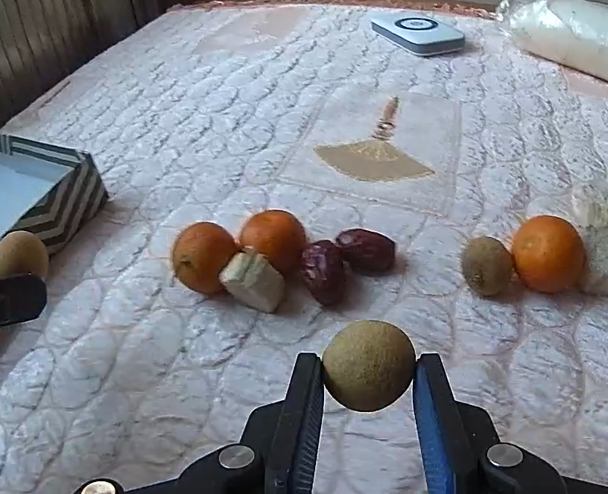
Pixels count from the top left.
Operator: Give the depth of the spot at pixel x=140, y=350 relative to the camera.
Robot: Depth: 199 mm.
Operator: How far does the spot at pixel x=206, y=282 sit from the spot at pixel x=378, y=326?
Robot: They're about 106 mm apart.
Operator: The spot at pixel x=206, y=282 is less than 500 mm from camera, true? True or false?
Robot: True
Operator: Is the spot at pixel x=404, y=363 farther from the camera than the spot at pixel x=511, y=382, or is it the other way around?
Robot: My answer is the spot at pixel x=511, y=382.
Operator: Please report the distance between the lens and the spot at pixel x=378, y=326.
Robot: It's roughly 118 mm from the lens.
